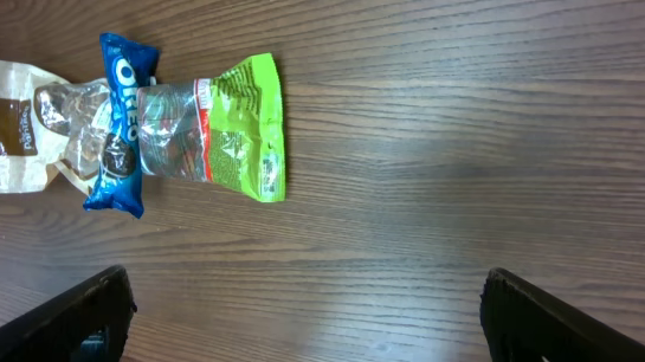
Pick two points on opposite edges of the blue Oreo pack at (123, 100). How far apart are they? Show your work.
True size ≈ 18.1 cm
Edges: (113, 207), (130, 41)
Size in the image = √((130 - 113)² + (207 - 41)²) = 167 px
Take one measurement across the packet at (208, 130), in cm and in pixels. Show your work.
True size ≈ 14.9 cm
Edges: (138, 134), (281, 127)
Size in the image = √((281 - 138)² + (134 - 127)²) = 143 px
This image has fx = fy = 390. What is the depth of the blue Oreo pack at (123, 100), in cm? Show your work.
Distance from the camera = focal length · true size / size in the image = 390 · 18.1 / 167 = 42.3 cm
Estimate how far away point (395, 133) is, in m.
0.35
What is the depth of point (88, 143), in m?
0.44
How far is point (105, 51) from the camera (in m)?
0.40
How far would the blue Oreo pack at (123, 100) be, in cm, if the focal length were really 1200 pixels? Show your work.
Distance from the camera = focal length · true size / size in the image = 1200 · 18.1 / 167 = 130.1 cm
